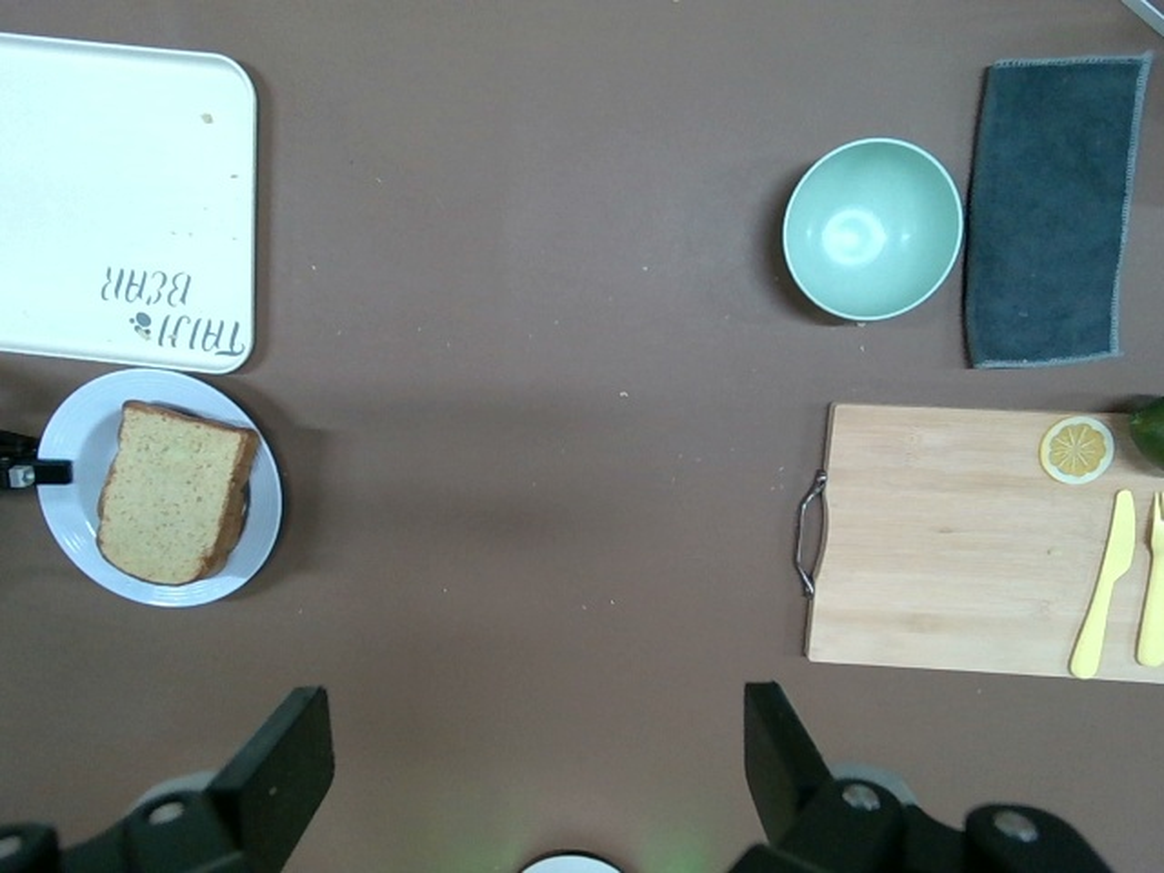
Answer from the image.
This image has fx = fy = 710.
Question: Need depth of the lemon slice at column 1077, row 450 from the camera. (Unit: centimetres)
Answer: About 58.2 cm from the camera.

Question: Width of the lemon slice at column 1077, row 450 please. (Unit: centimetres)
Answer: 6.0 cm or so.

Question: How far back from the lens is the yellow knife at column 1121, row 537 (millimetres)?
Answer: I'd say 593 mm.

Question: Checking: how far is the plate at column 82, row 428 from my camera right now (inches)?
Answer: Somewhere near 25.2 in.

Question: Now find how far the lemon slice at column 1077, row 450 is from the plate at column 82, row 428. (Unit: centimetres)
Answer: My estimate is 87.4 cm.

